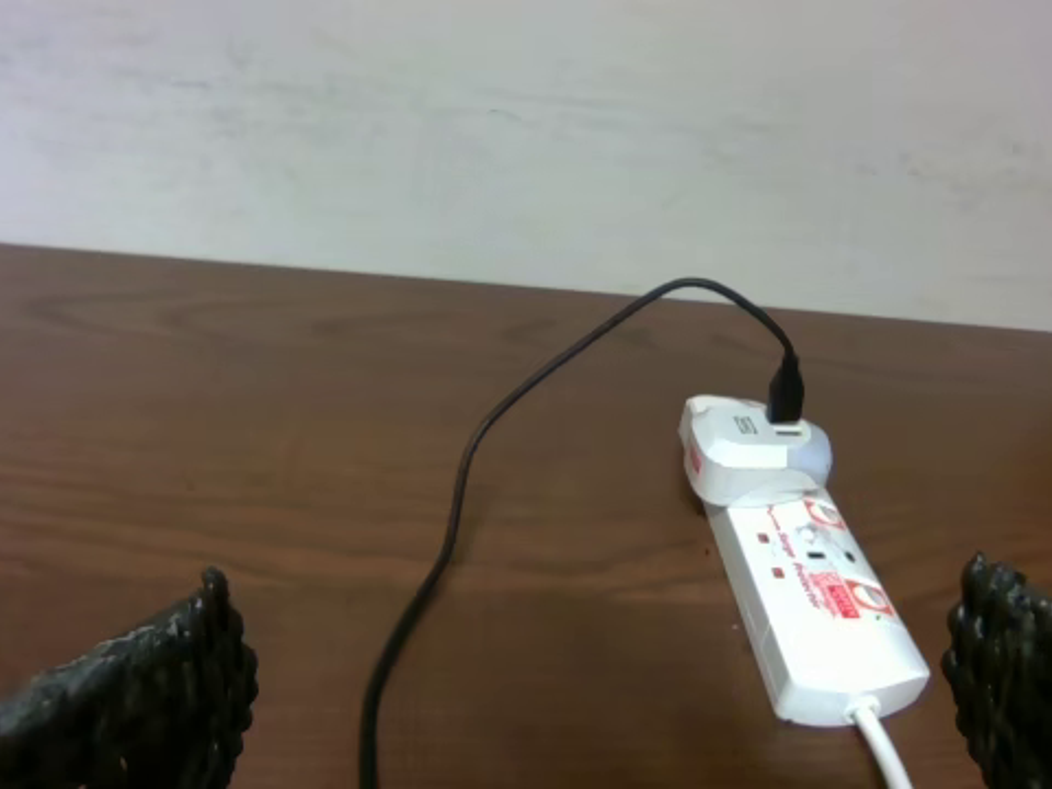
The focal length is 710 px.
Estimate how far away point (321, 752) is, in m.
0.244
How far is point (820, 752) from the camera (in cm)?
26.6
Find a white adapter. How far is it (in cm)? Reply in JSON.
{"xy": [842, 667], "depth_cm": 27.4}
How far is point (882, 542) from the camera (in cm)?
37.6
